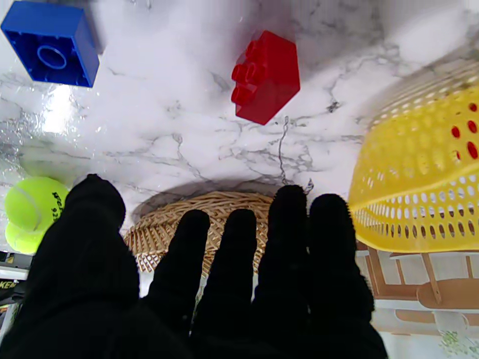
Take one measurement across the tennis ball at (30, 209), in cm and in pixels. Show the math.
Real size: about 5.9 cm
Opposite edges: (21, 229), (46, 177)
Size in pixels = sqrt((46 - 21)^2 + (229 - 177)^2) = 58 px
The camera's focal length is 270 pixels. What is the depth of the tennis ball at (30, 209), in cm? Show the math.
Distance from the camera = focal length * real size / size in pixels = 270 * 5.9 / 58 = 27.5 cm
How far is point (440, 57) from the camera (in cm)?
14.4
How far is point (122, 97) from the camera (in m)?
0.19
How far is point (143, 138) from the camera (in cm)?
23.1
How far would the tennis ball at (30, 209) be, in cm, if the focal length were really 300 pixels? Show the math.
Distance from the camera = focal length * real size / size in pixels = 300 * 5.9 / 58 = 30.5 cm
